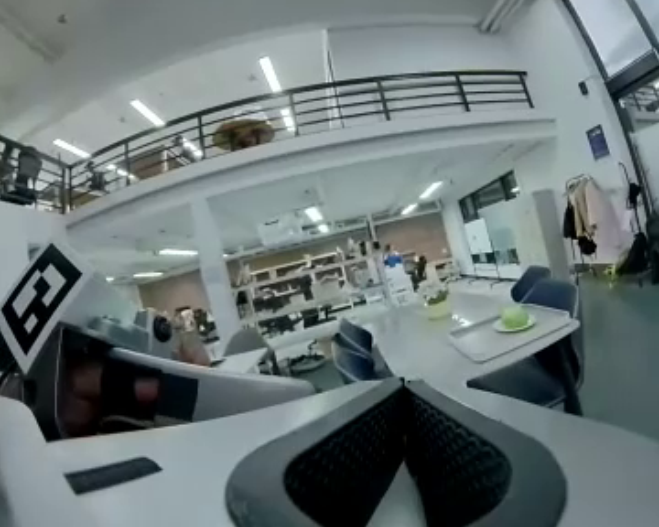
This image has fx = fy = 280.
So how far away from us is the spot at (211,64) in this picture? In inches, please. Seen from the camera, the spot at (211,64) lies at a depth of 179.1 inches.
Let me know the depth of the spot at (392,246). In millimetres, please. The spot at (392,246) has a depth from the camera of 7009 millimetres.
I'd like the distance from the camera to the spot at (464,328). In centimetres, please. In this image, the depth of the spot at (464,328) is roughly 94.5 centimetres.
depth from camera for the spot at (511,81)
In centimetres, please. The camera sees the spot at (511,81) at a depth of 343.2 centimetres.
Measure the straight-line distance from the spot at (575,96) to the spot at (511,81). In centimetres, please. Measured point to point, the spot at (575,96) and the spot at (511,81) are 121.2 centimetres apart.
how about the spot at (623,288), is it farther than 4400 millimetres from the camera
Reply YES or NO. NO.
